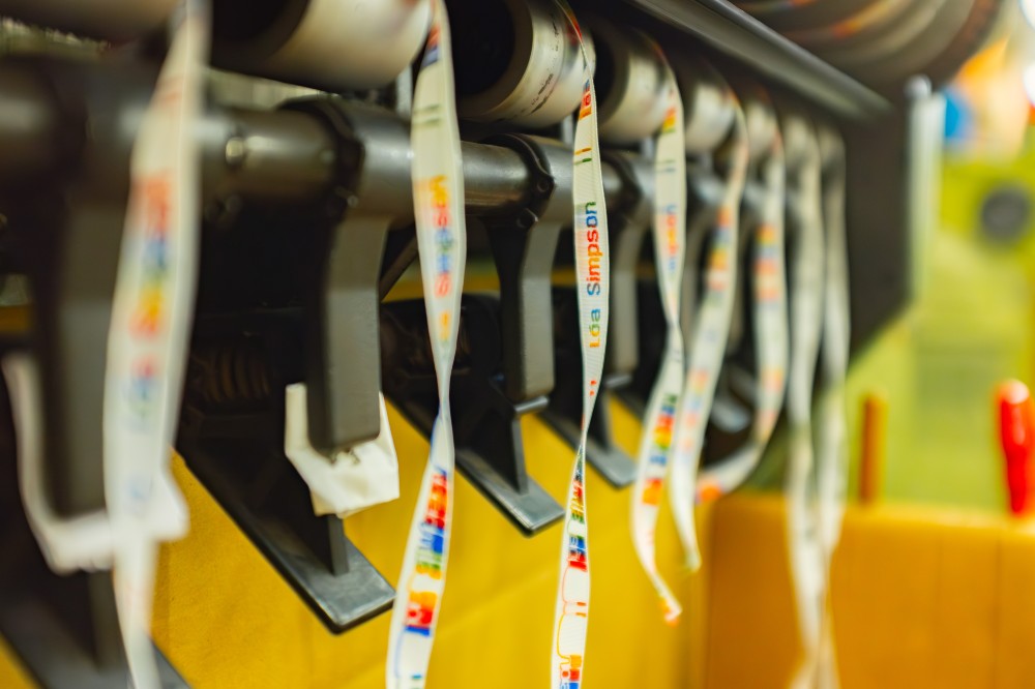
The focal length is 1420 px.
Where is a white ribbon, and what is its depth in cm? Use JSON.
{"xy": [673, 341], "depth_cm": 59.3}
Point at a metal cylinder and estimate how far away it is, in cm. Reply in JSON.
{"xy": [627, 83], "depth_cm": 58.5}
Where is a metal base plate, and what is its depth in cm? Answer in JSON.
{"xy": [299, 559], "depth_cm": 49.1}
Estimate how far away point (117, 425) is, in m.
0.385
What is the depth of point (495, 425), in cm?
57.3
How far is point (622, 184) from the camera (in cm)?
60.2
